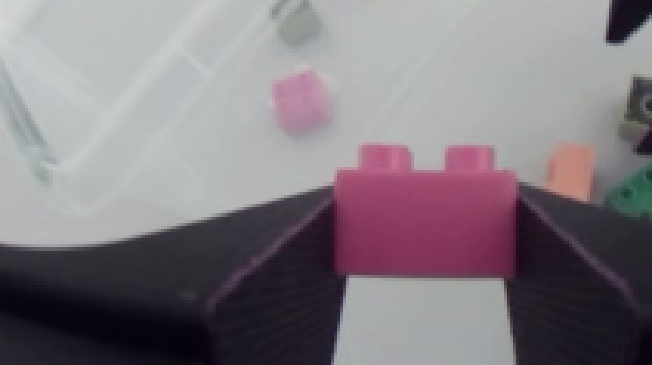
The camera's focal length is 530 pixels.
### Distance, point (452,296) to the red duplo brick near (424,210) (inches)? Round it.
roughly 8 in

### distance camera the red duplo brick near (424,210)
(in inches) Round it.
roughly 4 in

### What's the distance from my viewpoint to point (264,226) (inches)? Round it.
roughly 3 in

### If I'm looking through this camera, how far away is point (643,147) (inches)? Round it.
roughly 8 in

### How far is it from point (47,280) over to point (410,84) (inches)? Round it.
roughly 12 in

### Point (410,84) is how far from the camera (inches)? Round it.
roughly 13 in

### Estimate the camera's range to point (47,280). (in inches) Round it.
roughly 2 in

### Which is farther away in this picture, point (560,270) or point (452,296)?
point (452,296)

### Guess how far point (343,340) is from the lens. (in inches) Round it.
roughly 11 in

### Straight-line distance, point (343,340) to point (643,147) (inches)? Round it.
roughly 7 in

